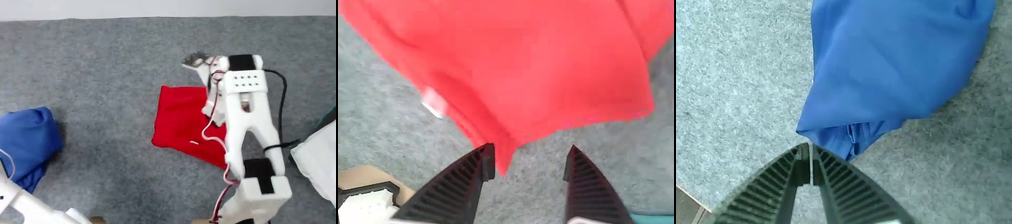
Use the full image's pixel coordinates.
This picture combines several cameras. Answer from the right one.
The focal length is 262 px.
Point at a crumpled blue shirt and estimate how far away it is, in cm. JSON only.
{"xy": [895, 51], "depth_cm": 19.1}
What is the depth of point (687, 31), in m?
0.313
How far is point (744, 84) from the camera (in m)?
0.290
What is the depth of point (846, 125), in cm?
23.6
